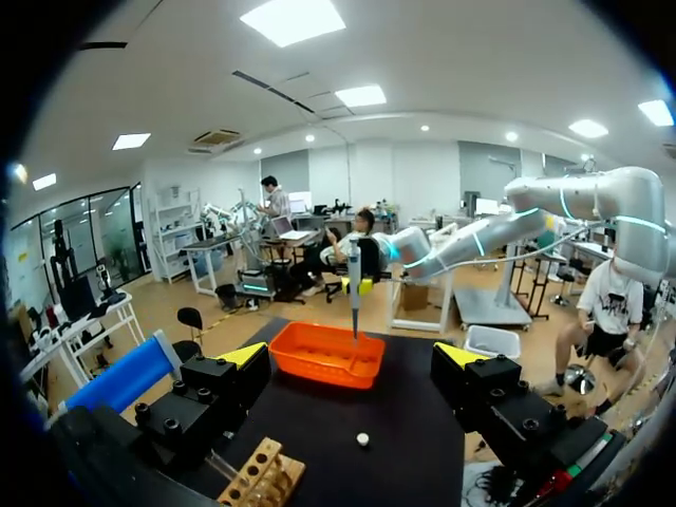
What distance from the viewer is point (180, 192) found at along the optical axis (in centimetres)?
357.6

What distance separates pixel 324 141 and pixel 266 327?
4853 mm

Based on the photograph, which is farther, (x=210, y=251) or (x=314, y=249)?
(x=210, y=251)

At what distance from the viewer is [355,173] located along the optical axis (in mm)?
5105

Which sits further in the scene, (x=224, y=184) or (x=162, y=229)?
(x=224, y=184)

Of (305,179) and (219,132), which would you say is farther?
(305,179)

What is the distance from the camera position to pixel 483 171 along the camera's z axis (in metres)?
4.241

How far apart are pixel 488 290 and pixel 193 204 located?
5663 mm

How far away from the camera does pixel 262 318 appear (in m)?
2.271

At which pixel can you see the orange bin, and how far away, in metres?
(325, 356), 0.637 metres

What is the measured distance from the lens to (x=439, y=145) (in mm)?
4345

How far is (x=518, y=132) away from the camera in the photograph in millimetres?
2727

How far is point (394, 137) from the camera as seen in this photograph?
4464mm

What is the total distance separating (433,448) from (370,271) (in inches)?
16.90

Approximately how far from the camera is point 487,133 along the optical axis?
10.817 ft

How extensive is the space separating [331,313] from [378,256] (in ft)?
6.289

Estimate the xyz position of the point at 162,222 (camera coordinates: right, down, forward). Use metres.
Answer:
(-3.773, -0.847, 3.317)

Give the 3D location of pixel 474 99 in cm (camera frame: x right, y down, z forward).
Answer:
(175.8, -229.3, 212.1)
